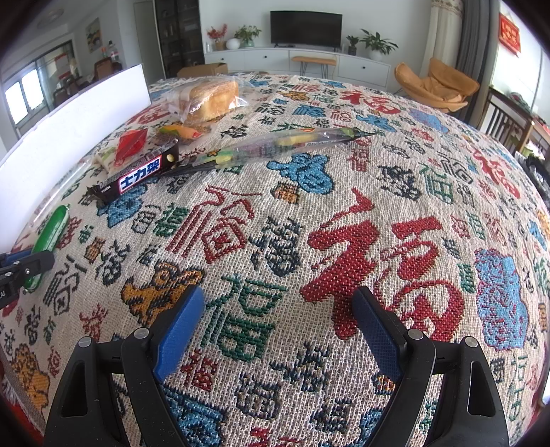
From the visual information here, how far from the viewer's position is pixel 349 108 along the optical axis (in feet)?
0.939

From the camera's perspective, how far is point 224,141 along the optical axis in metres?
0.220

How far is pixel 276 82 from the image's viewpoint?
0.390 meters

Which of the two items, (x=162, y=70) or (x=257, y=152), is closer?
(x=257, y=152)

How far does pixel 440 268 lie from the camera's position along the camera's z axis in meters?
0.121

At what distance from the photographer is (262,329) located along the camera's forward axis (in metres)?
0.103

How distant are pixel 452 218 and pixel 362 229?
101 mm

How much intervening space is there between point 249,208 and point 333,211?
2.39 inches

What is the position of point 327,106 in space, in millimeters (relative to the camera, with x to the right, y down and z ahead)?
(81, -179, 295)

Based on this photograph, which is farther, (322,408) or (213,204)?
(213,204)

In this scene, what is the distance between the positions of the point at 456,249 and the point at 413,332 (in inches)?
4.57

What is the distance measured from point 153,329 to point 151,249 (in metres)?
0.079

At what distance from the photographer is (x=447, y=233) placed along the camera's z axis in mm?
140

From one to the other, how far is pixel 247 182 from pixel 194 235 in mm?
63

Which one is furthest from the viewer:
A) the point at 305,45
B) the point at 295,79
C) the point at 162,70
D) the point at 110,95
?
the point at 162,70

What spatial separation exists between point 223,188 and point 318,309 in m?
0.117

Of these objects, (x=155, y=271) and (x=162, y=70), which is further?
(x=162, y=70)

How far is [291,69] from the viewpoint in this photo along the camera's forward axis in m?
2.146

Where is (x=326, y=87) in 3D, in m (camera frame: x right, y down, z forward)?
(0.104, -0.275, 0.371)

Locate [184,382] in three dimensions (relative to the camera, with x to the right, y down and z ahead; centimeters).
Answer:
(-4.6, 8.0, 8.2)

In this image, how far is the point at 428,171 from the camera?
0.612ft

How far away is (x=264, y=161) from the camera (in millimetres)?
195

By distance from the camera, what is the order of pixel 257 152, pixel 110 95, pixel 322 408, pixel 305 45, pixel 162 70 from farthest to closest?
pixel 162 70, pixel 305 45, pixel 110 95, pixel 257 152, pixel 322 408
